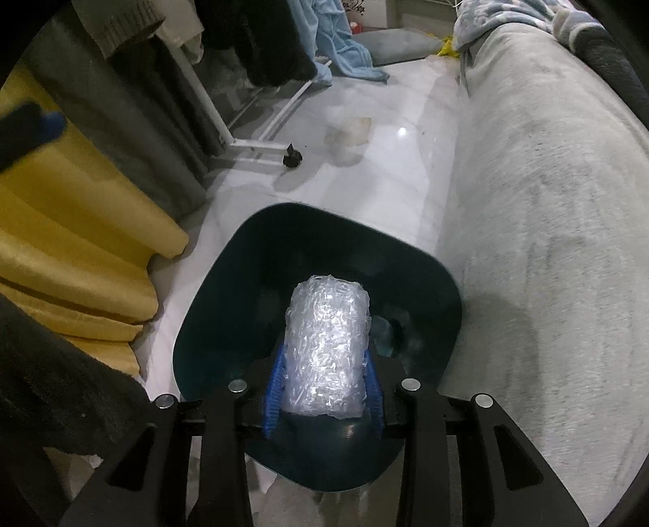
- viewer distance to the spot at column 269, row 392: 7.4 cm
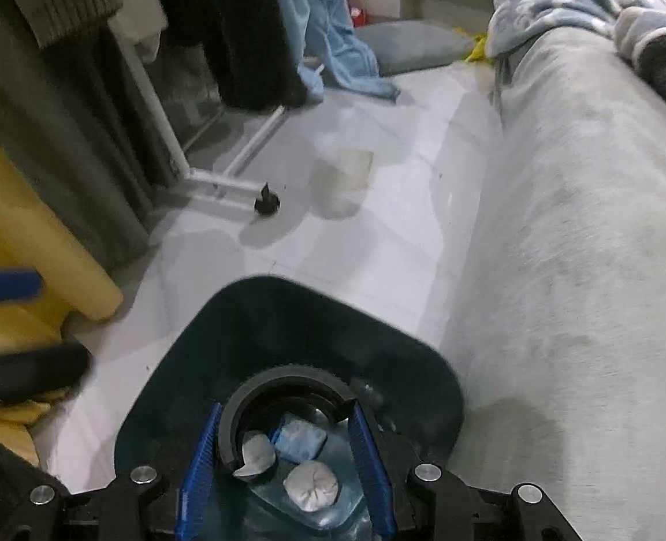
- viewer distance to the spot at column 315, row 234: 67.6 cm
